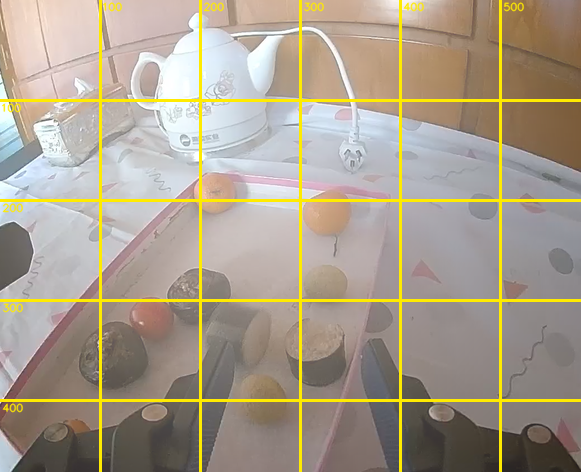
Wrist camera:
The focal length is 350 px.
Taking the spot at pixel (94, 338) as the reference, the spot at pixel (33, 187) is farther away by 0.28 m.
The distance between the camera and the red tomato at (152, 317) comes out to 0.21 m.
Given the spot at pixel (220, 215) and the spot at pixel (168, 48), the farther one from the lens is the spot at pixel (168, 48).
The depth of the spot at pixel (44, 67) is 0.82 m.
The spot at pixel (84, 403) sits 0.17 m from the camera.
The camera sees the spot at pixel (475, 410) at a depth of 0.16 m.
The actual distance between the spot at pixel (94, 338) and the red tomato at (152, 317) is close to 0.04 m.
